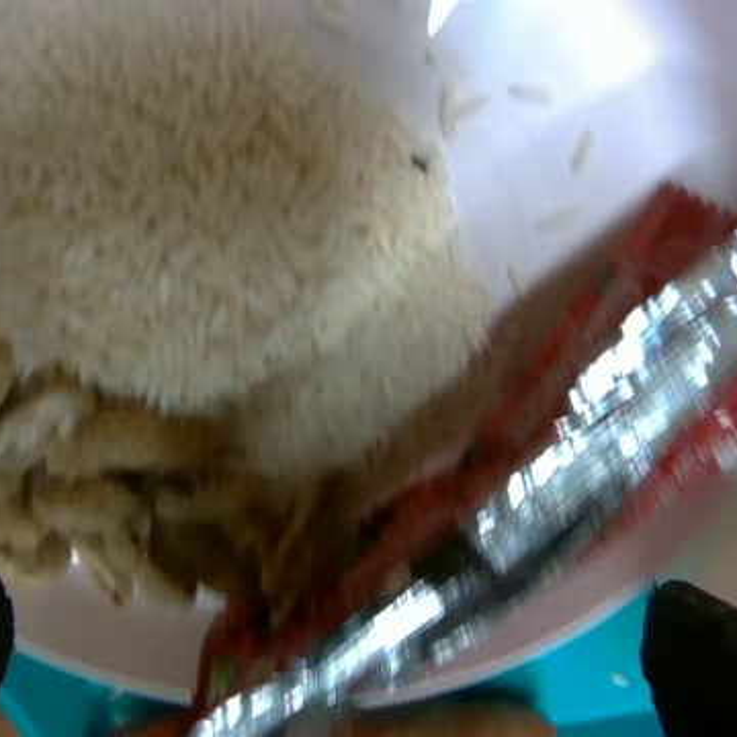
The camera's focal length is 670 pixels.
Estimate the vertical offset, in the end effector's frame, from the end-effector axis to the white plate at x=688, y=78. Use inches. up: 2.7 inches
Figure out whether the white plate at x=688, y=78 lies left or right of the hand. right
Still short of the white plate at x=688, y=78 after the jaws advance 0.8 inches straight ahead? yes
